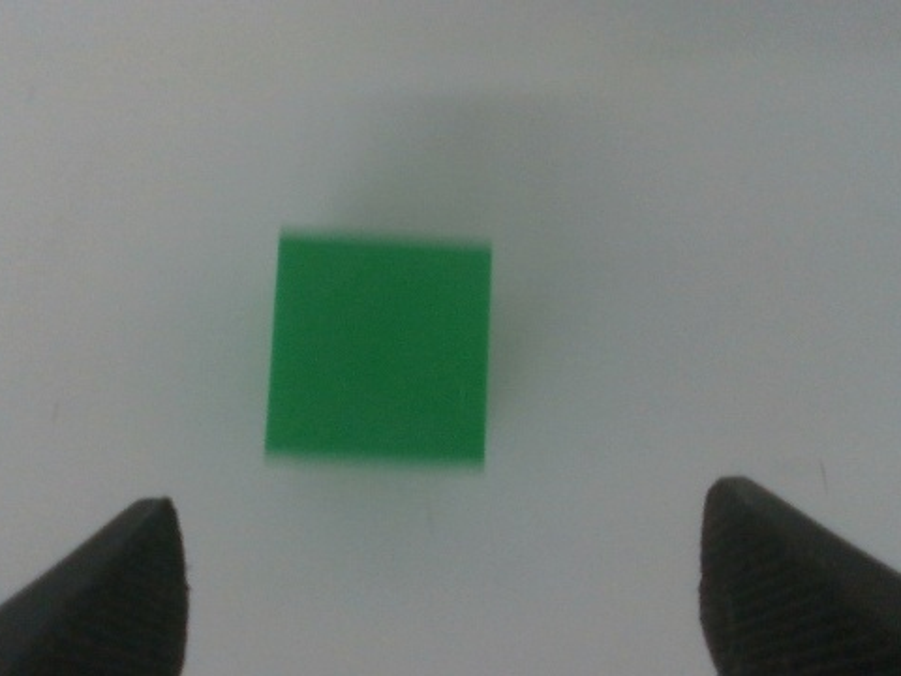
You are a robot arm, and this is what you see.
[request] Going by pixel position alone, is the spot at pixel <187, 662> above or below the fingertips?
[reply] below
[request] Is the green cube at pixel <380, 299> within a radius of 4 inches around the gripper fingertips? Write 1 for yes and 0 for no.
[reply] 1
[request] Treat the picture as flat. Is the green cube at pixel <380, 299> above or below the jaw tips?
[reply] above
